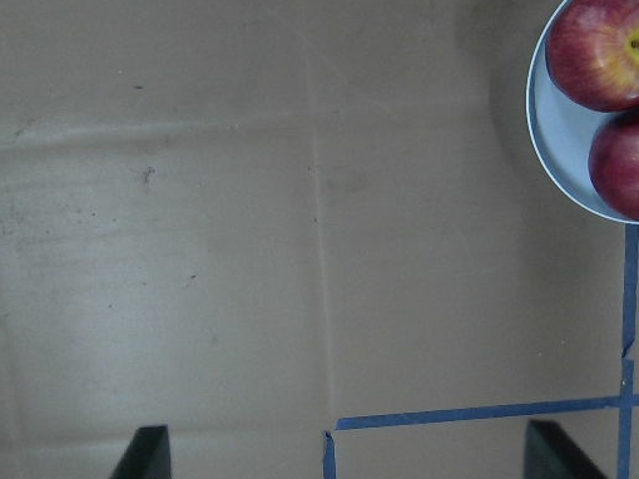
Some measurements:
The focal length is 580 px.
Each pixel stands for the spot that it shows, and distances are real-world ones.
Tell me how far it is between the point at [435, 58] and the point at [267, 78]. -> approximately 11.8 centimetres
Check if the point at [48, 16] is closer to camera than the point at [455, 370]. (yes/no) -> yes
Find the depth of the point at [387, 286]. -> approximately 43.8 centimetres
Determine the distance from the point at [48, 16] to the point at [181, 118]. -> approximately 11.1 centimetres
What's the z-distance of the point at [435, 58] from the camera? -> approximately 40.5 centimetres
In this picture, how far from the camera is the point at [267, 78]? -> approximately 40.3 centimetres
